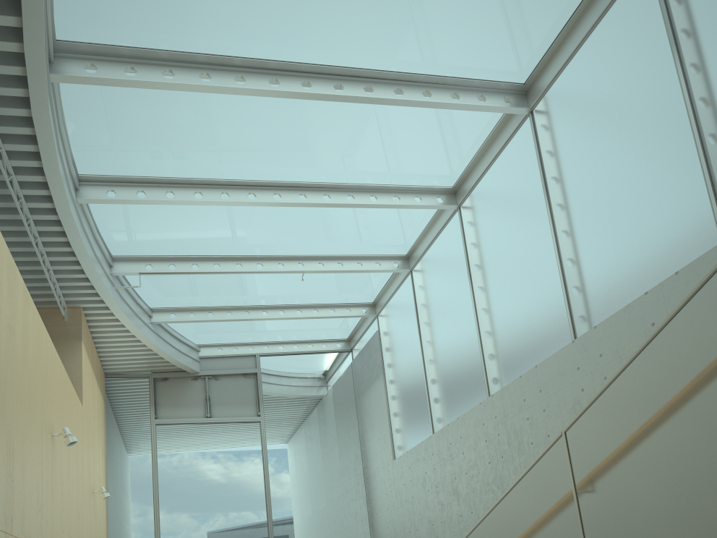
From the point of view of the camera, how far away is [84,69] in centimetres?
572

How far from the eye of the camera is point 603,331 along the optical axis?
17.7 feet

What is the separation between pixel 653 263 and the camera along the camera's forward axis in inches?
197

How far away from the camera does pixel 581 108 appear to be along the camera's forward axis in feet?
20.3

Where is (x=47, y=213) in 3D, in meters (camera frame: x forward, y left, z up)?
(6.69, 3.16, 0.52)

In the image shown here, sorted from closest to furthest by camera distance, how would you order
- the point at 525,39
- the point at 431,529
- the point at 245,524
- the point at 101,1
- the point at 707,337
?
the point at 707,337 → the point at 101,1 → the point at 525,39 → the point at 431,529 → the point at 245,524

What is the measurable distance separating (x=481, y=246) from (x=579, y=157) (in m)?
1.88

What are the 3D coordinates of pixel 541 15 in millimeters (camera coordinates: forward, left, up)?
(6269, -1607, 2126)

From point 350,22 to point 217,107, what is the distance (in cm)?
148

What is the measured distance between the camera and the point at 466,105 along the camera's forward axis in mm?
6775

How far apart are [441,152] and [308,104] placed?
181 cm

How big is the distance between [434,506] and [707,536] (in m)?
6.44

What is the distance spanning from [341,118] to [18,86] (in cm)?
295

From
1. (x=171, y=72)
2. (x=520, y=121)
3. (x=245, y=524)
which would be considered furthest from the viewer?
(x=245, y=524)

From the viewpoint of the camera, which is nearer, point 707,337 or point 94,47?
point 707,337

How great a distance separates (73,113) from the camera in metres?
6.28

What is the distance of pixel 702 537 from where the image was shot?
2338mm

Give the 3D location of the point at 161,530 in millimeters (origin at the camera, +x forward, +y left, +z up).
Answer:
(9976, 3471, -4428)

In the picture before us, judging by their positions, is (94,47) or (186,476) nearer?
(94,47)

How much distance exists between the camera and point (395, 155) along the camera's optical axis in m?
7.67

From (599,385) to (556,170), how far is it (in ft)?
7.26

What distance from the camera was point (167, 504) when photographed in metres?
10.2

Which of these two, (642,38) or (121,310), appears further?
(121,310)
